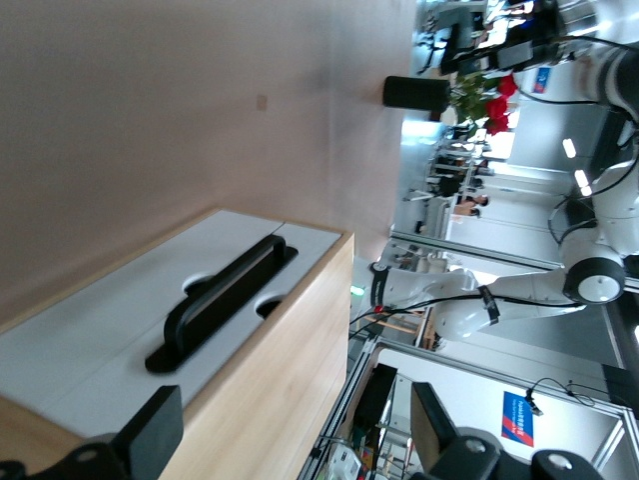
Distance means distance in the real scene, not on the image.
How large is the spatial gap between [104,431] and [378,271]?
2.936 ft

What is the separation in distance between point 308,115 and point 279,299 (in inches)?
19.75

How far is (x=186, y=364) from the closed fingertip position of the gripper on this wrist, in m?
0.154

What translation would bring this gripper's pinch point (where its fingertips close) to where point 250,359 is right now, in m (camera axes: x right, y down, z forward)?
(-0.045, 0.025, 0.128)

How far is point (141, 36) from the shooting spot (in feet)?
1.252

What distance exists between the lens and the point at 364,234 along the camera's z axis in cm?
139.0

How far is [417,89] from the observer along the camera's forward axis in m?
1.165

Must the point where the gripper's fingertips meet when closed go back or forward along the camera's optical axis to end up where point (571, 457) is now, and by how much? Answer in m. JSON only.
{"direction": "back", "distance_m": 0.070}

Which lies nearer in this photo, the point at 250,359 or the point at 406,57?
the point at 250,359

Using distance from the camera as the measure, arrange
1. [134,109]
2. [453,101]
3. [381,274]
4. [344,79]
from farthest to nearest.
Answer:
1. [453,101]
2. [381,274]
3. [344,79]
4. [134,109]

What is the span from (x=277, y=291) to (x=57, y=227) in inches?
8.07

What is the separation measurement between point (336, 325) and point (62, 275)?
306 mm

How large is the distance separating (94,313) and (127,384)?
104mm

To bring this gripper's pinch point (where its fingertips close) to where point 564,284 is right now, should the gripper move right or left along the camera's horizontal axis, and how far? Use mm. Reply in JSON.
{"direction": "right", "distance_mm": 548}

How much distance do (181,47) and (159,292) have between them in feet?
0.900

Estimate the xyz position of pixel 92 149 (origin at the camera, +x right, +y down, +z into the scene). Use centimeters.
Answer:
(-21.5, -8.9, 35.9)

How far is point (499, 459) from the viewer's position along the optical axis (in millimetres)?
99

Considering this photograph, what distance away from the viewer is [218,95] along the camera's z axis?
505mm

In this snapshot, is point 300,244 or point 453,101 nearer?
point 300,244

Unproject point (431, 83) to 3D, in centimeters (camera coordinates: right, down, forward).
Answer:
(32.3, -47.6, 114.1)

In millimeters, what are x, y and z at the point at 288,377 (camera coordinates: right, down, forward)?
(-34, 129, 376)

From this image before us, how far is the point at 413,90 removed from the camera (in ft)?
3.846

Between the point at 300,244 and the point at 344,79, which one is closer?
the point at 300,244

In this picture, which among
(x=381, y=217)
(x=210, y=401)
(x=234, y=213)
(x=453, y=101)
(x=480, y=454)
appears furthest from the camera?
(x=381, y=217)

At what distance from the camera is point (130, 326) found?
1.061ft

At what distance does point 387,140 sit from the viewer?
141.5 cm

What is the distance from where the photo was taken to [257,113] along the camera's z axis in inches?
23.48
